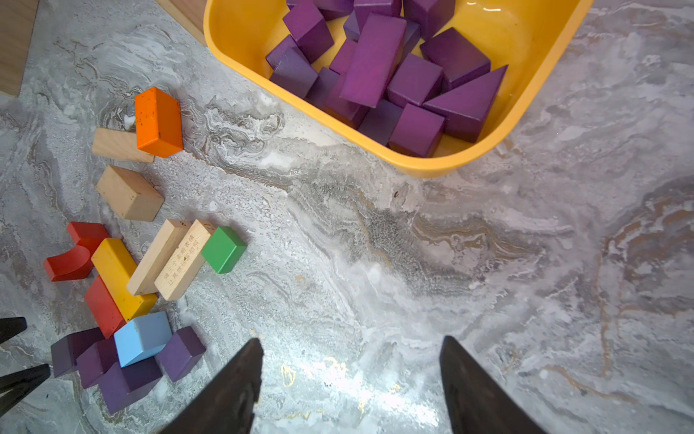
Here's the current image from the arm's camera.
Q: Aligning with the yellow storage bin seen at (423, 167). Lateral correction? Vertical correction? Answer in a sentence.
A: You'd go 4.0 cm to the right and 4.9 cm up.
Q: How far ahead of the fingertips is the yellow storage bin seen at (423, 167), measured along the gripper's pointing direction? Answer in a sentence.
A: I'd say 6.6 cm.
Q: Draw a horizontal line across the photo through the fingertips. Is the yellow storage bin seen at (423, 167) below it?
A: No.
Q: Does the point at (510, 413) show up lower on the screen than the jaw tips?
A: Yes.
